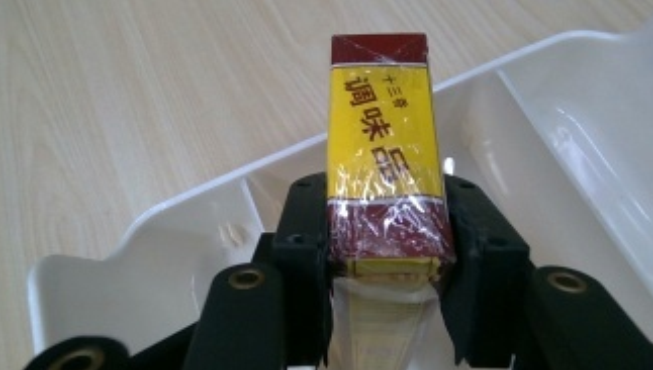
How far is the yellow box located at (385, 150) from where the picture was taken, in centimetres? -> 8.5 cm.
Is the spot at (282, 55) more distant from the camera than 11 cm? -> Yes.
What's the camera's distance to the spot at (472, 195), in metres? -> 0.090 m.
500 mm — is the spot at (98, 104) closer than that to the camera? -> Yes.
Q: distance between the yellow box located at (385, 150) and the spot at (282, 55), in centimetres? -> 18.8 cm.
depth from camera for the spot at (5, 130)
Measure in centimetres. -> 26.2 cm.
